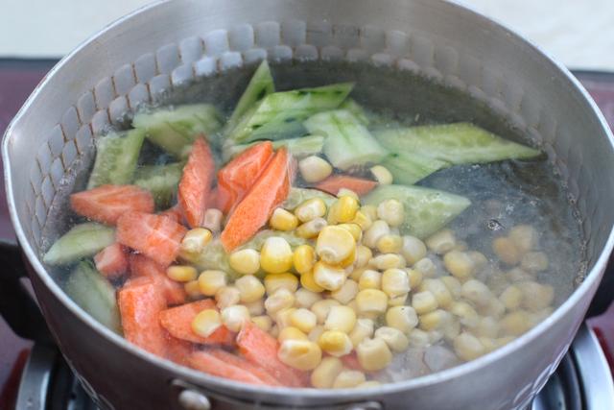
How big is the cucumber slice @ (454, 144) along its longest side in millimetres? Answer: 51
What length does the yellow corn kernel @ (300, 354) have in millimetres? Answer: 11
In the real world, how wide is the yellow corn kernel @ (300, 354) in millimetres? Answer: 7
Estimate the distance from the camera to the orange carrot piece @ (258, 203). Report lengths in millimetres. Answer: 350
